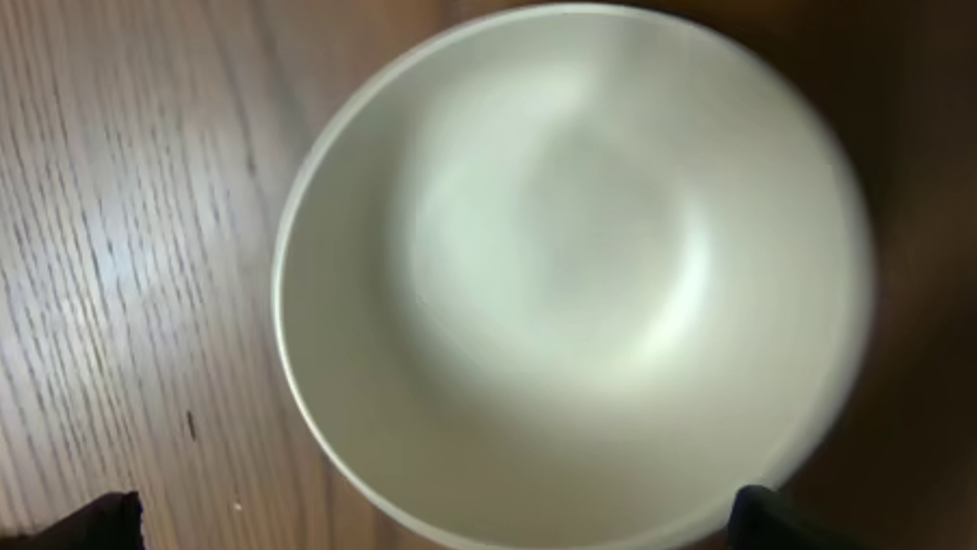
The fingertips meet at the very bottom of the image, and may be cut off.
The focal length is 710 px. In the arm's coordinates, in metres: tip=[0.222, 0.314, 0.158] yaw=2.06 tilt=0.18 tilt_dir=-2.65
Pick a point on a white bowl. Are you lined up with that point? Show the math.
White bowl: pixel (572, 280)
Spot straight below the gripper: (419, 244)
Error right in the image ≈ 0.057 m
Error up in the image ≈ -0.014 m
Image right, in the arm's axes = (cos(yaw), sin(yaw)) = (cos(2.06), sin(2.06)) = (-0.470, 0.883)
Image up, in the arm's axes = (-sin(yaw), cos(yaw)) = (-0.883, -0.470)
Move = error right · image right + error up · image up = 0.057 · (-0.470, 0.883) + (-0.014) · (-0.883, -0.470) = (-0.014, 0.057) m
Target = tip + move = (0.222, 0.314) + (-0.014, 0.057) = (0.208, 0.371) m
Distance to move = √((-0.014)² + 0.057²) = 0.059 m
Lined up (within 0.02 m)? 0.059 ≥ 0.02, so no
